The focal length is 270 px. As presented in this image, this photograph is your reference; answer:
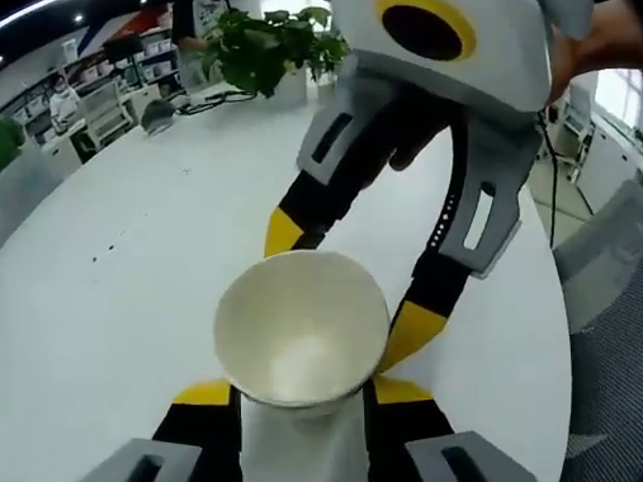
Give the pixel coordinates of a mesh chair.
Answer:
(628,369)

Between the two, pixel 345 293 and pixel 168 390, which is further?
pixel 168 390

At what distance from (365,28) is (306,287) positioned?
11.2cm

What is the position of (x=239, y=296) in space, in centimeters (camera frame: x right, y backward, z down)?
(-3.8, -11.8, 2.5)

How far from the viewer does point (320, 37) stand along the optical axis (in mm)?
526

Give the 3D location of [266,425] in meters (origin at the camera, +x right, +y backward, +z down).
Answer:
(-0.038, -0.163, 0.137)

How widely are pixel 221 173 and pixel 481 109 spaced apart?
416 mm

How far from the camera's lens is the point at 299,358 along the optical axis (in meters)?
0.113

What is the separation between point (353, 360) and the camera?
0.104m

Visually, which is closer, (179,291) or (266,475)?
(266,475)

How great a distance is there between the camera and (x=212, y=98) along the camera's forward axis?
834 mm

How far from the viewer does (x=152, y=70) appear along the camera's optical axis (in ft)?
11.104

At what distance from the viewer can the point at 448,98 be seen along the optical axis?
0.088 metres

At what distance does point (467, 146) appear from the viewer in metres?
0.091

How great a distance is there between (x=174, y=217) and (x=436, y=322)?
0.361 meters

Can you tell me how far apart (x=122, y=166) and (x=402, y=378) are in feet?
2.339

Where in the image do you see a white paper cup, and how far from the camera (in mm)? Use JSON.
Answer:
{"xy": [301, 331], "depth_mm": 122}

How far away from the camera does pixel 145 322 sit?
8.80 inches

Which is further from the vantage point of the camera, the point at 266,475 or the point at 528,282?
the point at 528,282
